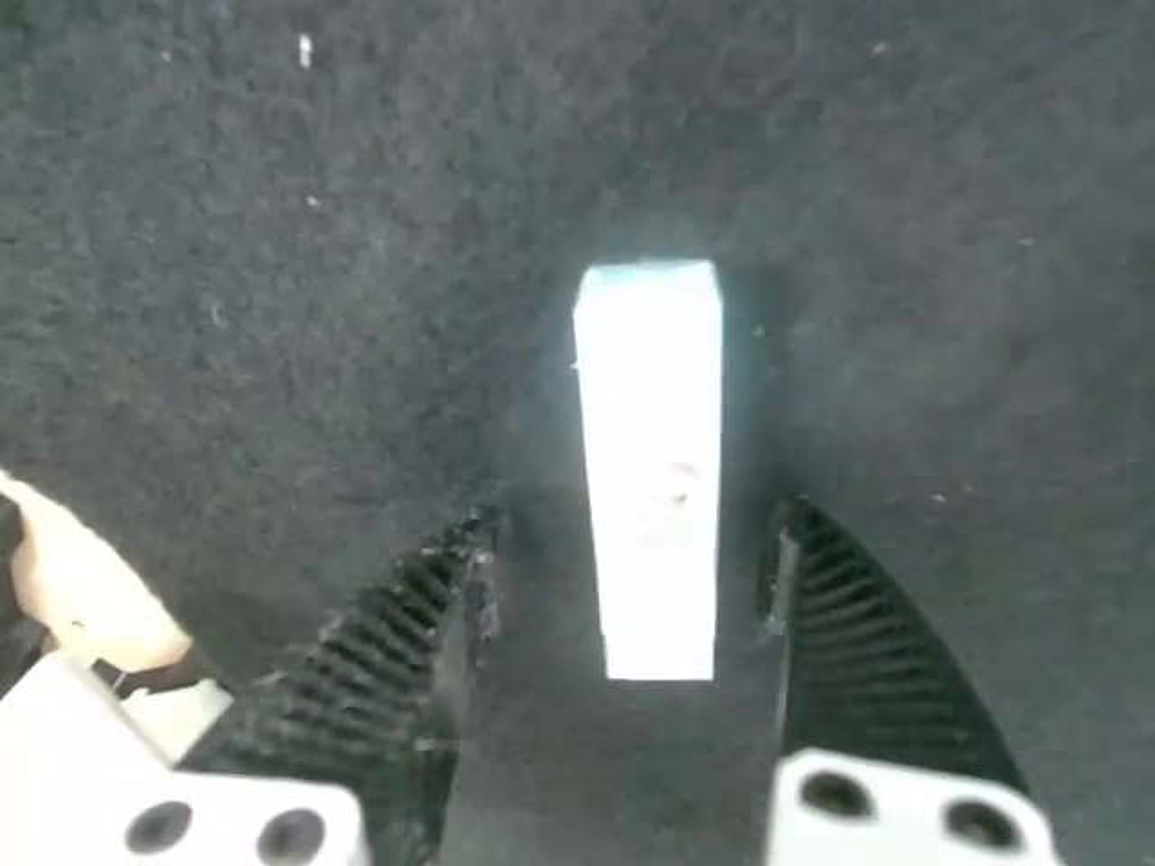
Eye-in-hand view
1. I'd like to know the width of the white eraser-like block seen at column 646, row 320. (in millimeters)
About 18 mm
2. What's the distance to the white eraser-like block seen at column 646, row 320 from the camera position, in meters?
About 0.099 m
